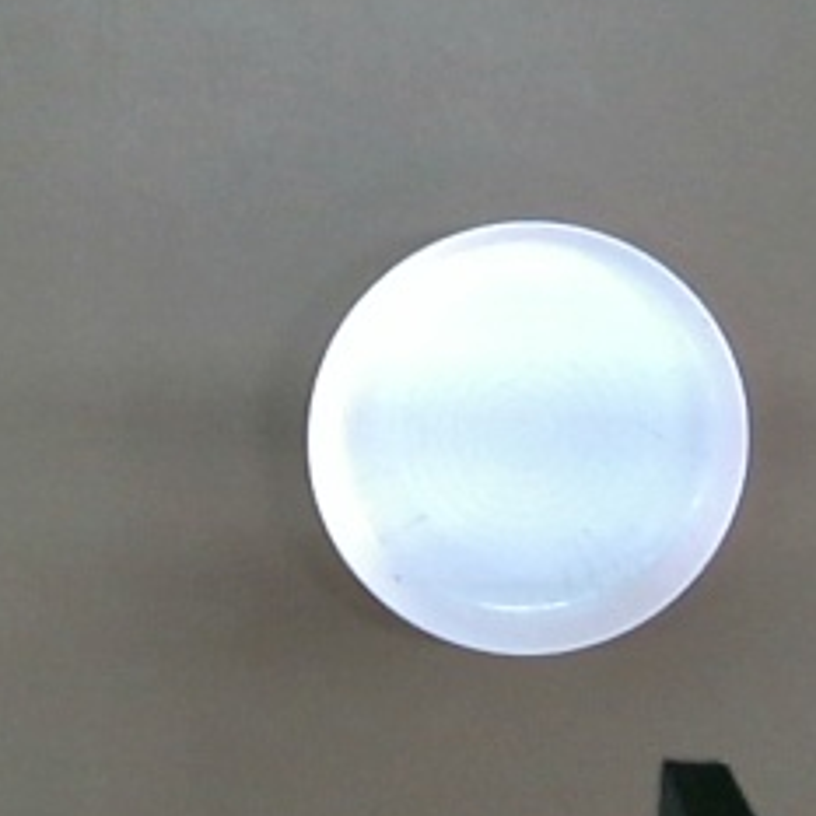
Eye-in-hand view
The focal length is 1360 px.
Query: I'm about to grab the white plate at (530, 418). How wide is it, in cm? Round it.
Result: 18
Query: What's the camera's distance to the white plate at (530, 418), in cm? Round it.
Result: 58
